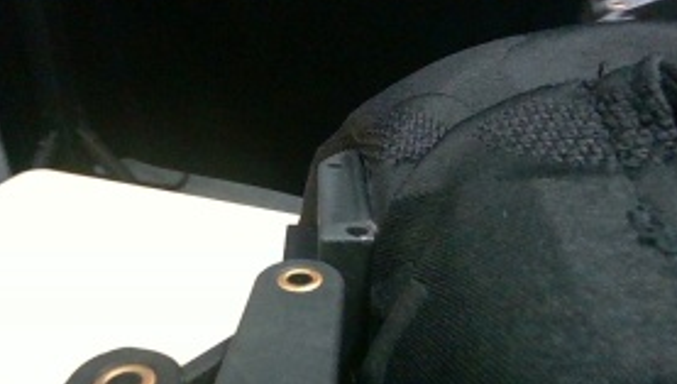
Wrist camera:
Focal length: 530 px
**How far away does the point at (35, 343) sit from the point where this was shot?**
0.381m

**Compute the depth of the point at (103, 216) in camera coordinates.**
0.533m

**Which is farther away in this picture, the point at (472, 297) or the point at (182, 316)?**
the point at (182, 316)

**Compare the point at (573, 174) with the point at (362, 33): which one is closer to the camera?**
the point at (573, 174)

**Estimate depth: the point at (30, 152).**
1.466m

**Between the point at (362, 33) and the point at (573, 174), how far is it?**
0.981m

